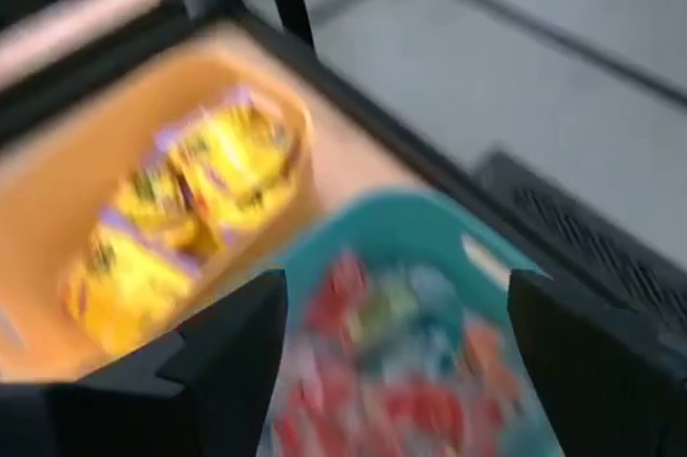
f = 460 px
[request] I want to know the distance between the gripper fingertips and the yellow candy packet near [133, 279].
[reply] 9.0 in
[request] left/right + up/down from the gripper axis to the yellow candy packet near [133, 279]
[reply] left: 5.8 in, then down: 3.4 in
